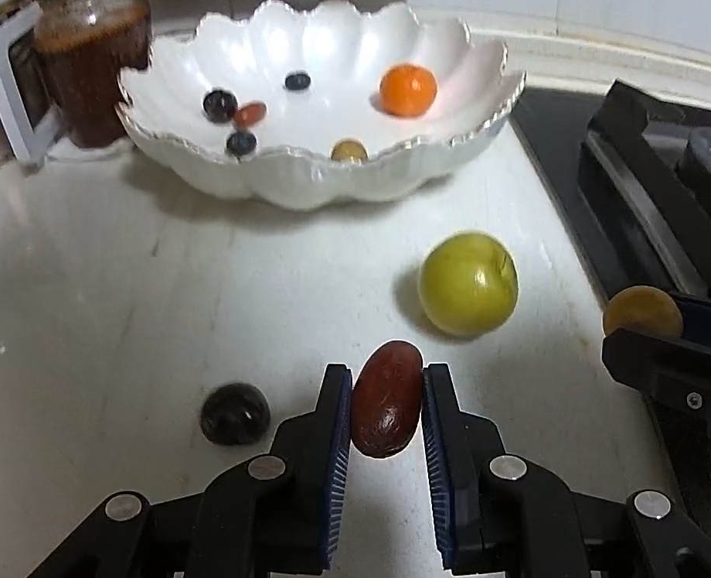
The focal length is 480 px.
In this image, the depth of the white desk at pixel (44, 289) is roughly 10 in.
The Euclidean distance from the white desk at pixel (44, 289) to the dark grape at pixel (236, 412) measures 7 in.
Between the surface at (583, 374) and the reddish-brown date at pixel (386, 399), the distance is 6 in.
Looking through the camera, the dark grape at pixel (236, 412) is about 7 in away.
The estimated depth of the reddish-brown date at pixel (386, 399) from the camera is 5 in.
